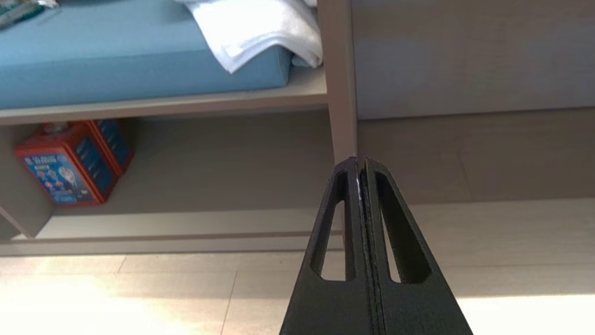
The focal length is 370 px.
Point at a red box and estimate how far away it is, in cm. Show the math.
Location: (62, 157)
Edge pixels: (45, 130), (94, 204)
Apparent span = sqrt((94 - 45)^2 + (204 - 130)^2) = 89 px
True span ≈ 21.4 cm
Distance from the camera = focal length * true span / apparent span = 370 * 21.4 / 89 = 89.0 cm
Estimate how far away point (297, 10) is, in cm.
64.1
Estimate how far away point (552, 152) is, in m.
1.048
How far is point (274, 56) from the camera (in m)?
0.595
